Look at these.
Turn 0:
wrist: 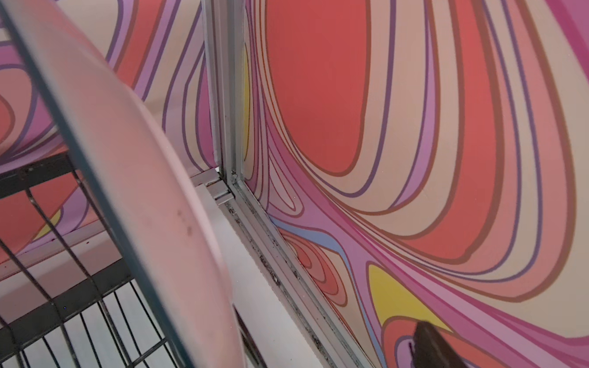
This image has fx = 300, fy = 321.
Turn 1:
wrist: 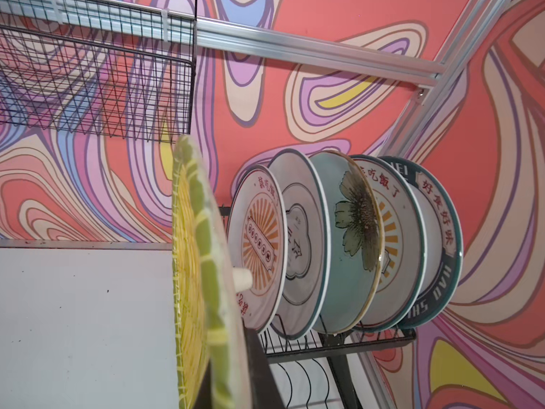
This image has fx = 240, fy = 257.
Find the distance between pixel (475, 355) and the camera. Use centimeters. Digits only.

39.8

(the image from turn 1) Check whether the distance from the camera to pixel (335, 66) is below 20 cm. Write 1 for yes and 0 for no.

0

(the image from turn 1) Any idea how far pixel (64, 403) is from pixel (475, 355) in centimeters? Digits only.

62.8

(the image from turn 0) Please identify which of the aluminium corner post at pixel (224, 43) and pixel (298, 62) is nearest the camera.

pixel (298, 62)

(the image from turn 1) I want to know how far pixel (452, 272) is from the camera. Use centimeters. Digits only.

26.1

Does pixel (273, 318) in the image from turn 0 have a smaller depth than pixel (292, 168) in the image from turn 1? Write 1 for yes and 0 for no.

0

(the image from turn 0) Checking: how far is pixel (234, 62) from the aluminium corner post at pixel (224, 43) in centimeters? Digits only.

2.6

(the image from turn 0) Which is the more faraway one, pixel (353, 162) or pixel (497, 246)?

pixel (353, 162)

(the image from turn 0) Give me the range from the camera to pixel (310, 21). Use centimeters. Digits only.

25.4

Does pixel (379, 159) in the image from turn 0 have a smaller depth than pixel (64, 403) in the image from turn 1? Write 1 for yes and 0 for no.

1

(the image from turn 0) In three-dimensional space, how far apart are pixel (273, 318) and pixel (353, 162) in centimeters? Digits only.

24.1

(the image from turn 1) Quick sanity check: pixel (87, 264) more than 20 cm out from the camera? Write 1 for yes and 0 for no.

1

